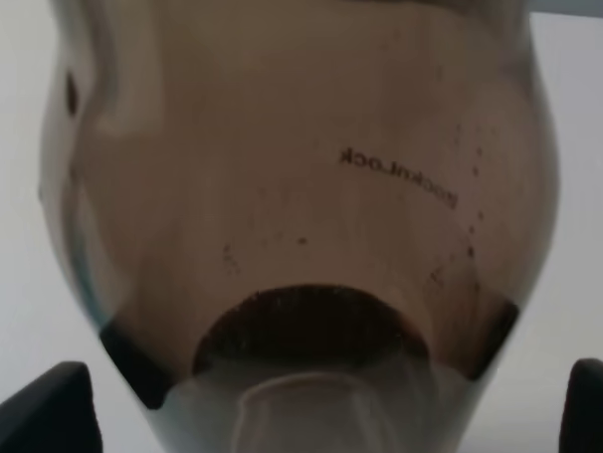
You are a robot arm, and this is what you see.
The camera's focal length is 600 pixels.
### In terms of depth, which comes first from the camera: the surface at x=134, y=434 or the surface at x=13, y=21?
a. the surface at x=134, y=434
b. the surface at x=13, y=21
a.

### What distance is the surface at x=40, y=20 from the camera at?
a. 23.8 cm
b. 41.7 cm
b.

### depth check: the surface at x=66, y=272 beyond the surface at x=19, y=125?
a. Yes
b. No
b.

